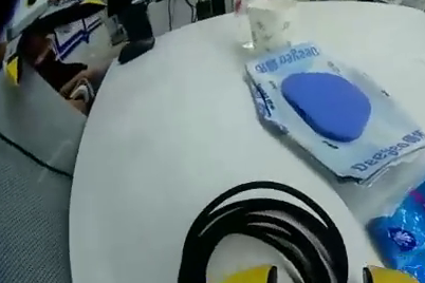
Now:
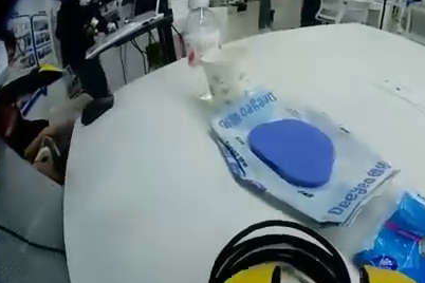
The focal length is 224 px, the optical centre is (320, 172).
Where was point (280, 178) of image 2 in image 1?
[306, 125]
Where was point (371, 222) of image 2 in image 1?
[396, 188]
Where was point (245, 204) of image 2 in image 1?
[263, 144]
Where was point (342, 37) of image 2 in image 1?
[396, 15]
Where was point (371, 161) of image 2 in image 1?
[408, 128]
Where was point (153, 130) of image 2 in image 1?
[188, 70]
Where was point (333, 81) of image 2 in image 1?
[381, 51]
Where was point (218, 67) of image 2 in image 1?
[262, 13]
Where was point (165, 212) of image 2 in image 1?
[179, 143]
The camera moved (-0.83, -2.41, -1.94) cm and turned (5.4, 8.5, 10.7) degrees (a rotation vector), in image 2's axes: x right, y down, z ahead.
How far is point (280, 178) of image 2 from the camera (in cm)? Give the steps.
Match in image 1: (306, 125)
Lens distortion: small
Corrected for the turn = (306, 125) rotated by (-5.4, -8.5, -10.7) degrees = (266, 152)
Disparity in y = 152 - 178 = -26 px
Pixels from centre = 152 - 172 = -20 px
Depth = (focal length · move down - pixels from centre · move ahead) / disparity = (224 · (-2.41) - (-20) · (-1.94)) / (-26) = (-539.84 - 38.8) / (-26) = -578.64 / (-26) = 22.3 cm
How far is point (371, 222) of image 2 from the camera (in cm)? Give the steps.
Match in image 1: (396, 188)
Lens distortion: small
Corrected for the turn = (396, 188) rotated by (-5.4, -8.5, -10.7) degrees = (365, 197)
Disparity in y = 197 - 222 = -25 px
Pixels from centre = 197 - 172 = 25 px
Depth = (focal length · move down - pixels from centre · move ahead) / disparity = (224 · (-2.41) - 25 · (-1.94)) / (-25) = (-539.84 - (-48.5)) / (-25) = -491.34 / (-25) = 19.7 cm
